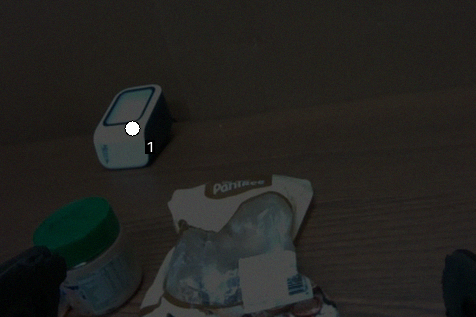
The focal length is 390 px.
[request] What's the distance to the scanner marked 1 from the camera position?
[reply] 0.562 m
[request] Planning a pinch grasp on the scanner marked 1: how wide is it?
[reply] 0.119 m
